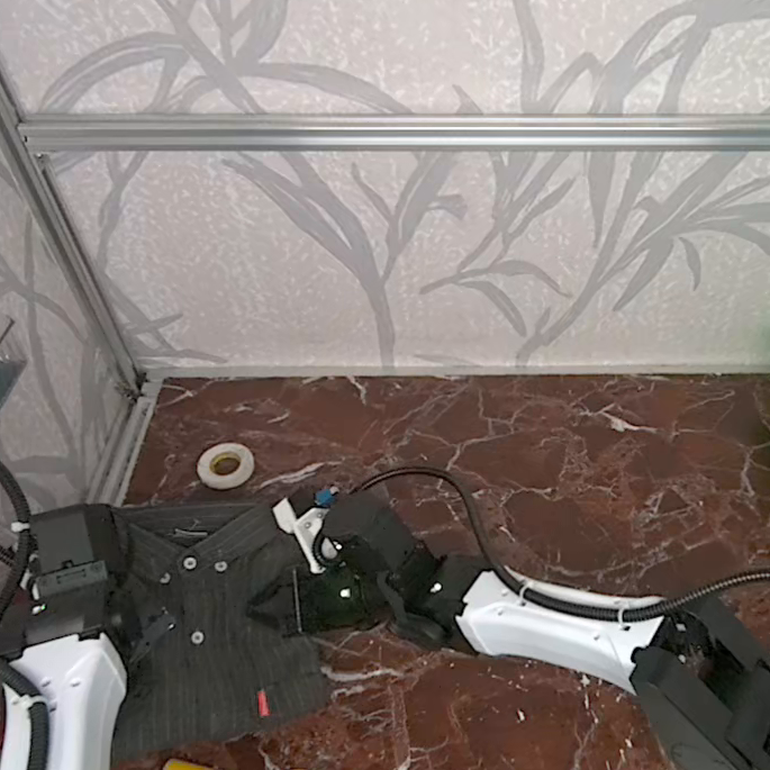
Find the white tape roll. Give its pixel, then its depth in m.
(228, 464), 1.132 m
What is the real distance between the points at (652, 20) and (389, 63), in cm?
29.4
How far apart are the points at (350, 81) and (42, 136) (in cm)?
36.6
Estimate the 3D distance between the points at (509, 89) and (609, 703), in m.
0.708
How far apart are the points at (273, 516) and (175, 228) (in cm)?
47.3
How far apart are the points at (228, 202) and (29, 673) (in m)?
0.713
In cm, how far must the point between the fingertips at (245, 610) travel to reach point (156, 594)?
9.1
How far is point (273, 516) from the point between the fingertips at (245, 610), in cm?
10.5
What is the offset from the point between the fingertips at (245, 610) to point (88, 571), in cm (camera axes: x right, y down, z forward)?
-5.2, -7.6, -23.2
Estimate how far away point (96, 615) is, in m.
0.564
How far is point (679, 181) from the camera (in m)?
1.057
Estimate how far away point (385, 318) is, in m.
1.223
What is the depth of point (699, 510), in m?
1.092
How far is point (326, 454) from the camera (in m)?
1.153
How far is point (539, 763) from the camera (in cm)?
88.0
